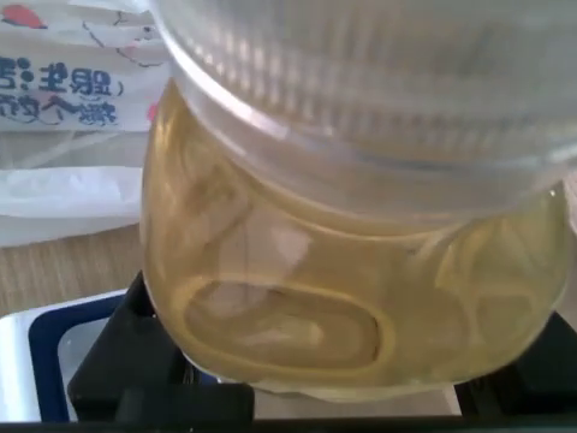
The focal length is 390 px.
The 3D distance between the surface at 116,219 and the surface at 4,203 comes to 8.4 centimeters.
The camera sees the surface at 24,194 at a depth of 21.2 centimeters.
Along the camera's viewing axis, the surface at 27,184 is 21.0 centimeters out.
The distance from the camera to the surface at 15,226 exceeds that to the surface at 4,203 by 3.2 centimeters.
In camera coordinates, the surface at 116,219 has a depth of 28.7 centimeters.
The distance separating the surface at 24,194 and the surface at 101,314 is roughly 8.0 centimeters.
